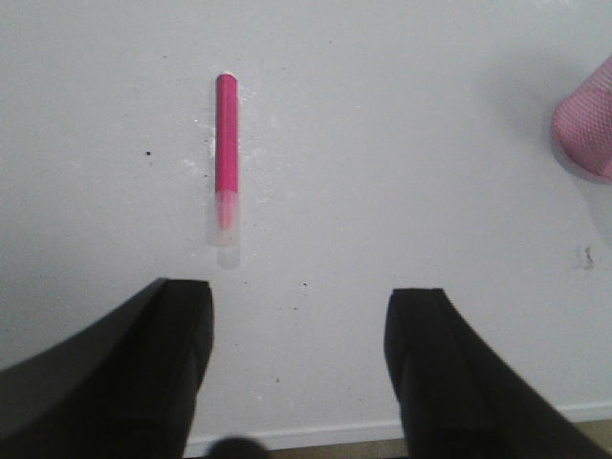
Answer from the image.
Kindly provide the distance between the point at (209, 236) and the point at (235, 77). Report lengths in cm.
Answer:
12.8 cm
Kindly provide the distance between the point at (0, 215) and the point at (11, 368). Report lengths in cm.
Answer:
27.7 cm
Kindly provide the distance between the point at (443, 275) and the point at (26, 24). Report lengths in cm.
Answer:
36.6 cm
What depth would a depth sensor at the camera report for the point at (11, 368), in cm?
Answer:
7.6 cm
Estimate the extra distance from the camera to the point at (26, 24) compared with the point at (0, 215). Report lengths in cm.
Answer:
6.0 cm
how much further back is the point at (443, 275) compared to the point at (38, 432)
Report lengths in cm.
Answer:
25.0 cm
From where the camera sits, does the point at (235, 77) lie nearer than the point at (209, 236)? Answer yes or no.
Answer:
no
